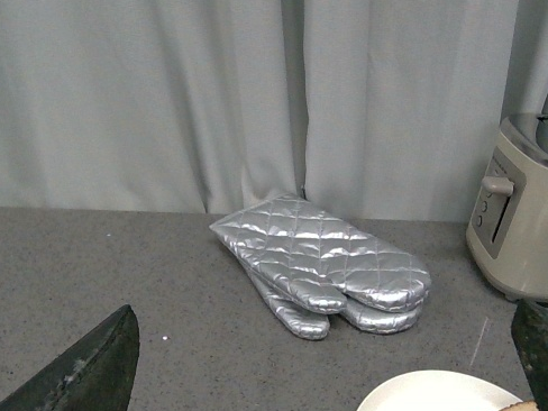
### Compute the distance between the fingertips and the round white plate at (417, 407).
35.7 cm away.

